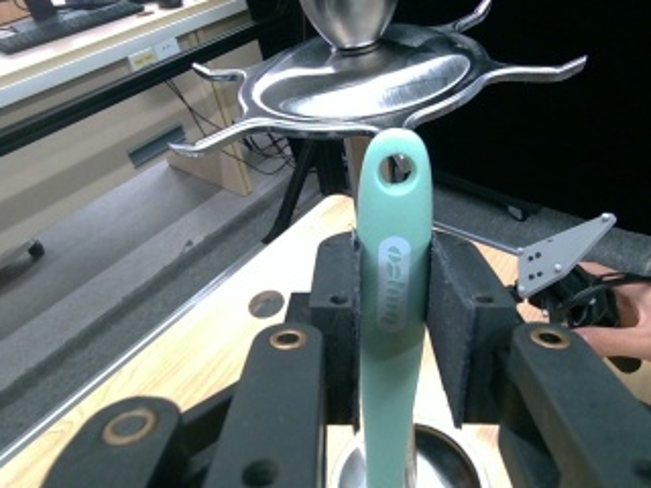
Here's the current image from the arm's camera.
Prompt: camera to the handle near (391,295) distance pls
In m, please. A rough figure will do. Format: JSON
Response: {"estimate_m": 0.11}

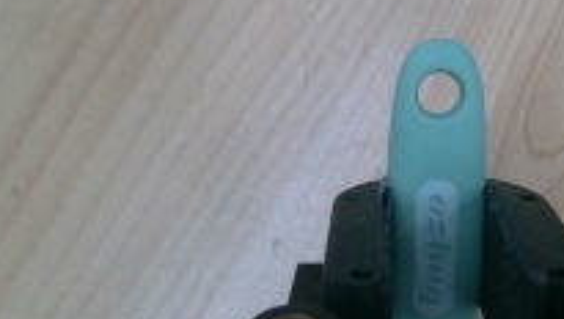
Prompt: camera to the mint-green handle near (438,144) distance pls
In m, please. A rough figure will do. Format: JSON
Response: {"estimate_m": 0.10}

